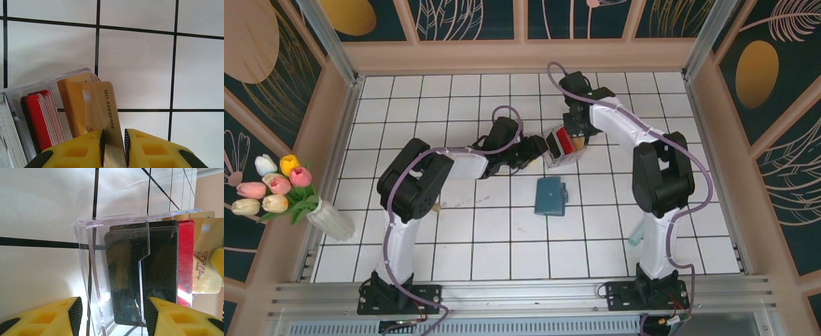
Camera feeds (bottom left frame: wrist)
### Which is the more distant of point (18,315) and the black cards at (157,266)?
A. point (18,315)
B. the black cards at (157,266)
B. the black cards at (157,266)

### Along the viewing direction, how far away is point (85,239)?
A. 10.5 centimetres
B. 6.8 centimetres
A. 10.5 centimetres

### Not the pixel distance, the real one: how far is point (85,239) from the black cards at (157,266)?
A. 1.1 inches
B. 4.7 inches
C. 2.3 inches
C. 2.3 inches

